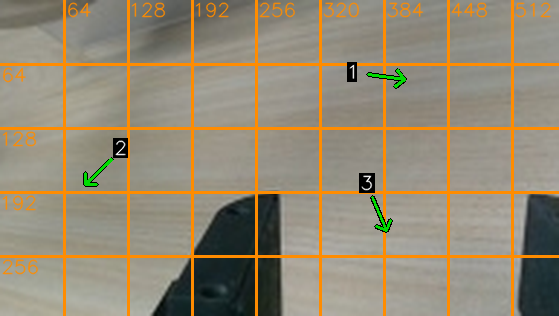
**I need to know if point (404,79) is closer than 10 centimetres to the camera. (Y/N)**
N

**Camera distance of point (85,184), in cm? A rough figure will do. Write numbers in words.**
thirty-one centimetres

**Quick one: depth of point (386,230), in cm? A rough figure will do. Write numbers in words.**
seventeen centimetres

